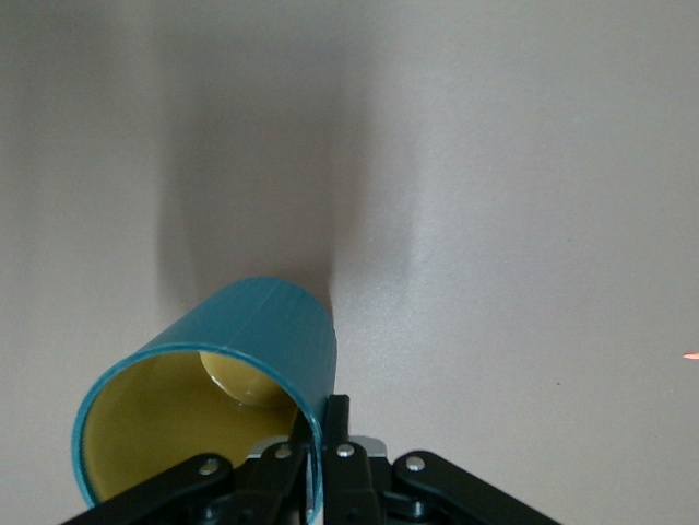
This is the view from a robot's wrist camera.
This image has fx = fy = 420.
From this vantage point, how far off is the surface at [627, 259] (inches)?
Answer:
9.0 inches
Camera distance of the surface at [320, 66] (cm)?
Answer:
20.4 centimetres
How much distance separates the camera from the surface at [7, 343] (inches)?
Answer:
9.1 inches
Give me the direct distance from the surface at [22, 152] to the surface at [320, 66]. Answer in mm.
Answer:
155 millimetres
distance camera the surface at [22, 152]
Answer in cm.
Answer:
20.9 centimetres
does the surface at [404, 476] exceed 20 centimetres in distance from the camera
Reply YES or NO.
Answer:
NO
